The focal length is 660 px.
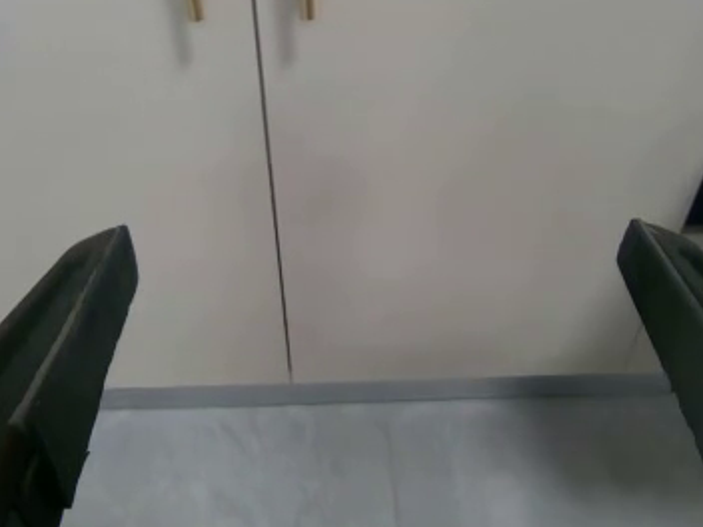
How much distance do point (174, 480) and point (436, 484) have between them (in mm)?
316

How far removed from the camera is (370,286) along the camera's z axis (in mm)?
676

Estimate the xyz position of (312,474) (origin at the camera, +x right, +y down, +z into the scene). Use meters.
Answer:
(-0.049, 0.257, 0.784)

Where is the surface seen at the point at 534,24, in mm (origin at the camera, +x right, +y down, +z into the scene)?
(141, -185, 508)

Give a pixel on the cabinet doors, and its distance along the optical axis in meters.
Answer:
[282, 146], 0.561 meters

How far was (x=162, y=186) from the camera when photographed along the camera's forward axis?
0.575 m

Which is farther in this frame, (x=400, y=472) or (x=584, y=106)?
(x=400, y=472)

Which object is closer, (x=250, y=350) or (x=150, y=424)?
(x=250, y=350)

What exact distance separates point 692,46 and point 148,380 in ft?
2.081

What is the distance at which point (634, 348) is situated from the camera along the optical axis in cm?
76.1

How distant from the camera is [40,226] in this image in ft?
1.927

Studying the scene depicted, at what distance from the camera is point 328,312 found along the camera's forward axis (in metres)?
0.696

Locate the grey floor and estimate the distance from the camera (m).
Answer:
(356, 488), 0.772 m

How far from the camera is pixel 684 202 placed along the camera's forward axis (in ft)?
2.075

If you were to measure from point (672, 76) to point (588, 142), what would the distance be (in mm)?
83

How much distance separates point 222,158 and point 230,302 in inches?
6.84

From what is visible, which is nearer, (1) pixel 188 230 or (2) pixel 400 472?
(1) pixel 188 230

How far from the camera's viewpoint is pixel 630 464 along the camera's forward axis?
31.48 inches

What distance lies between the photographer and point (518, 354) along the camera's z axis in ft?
2.488
